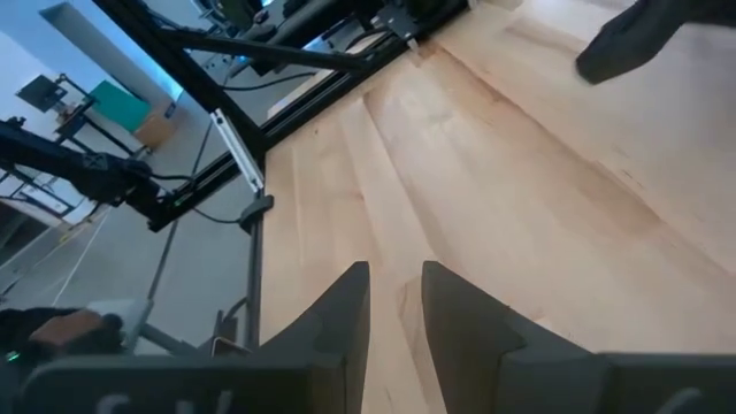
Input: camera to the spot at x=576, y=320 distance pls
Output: 8.8 inches.
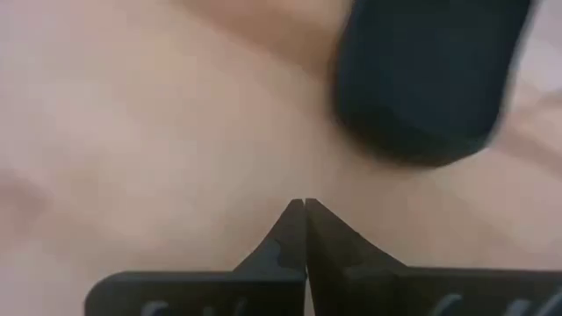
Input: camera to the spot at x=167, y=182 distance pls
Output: 5.1 inches.
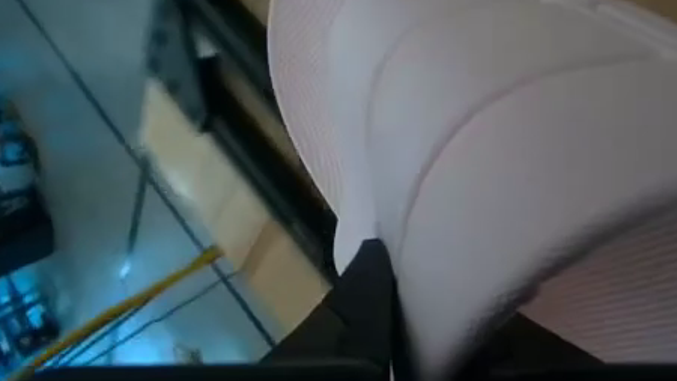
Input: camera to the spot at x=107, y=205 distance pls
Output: 115.9 inches.
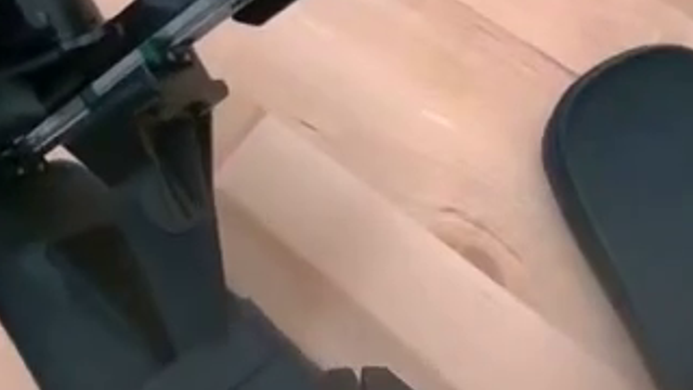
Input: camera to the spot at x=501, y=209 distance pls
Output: 11.7 inches.
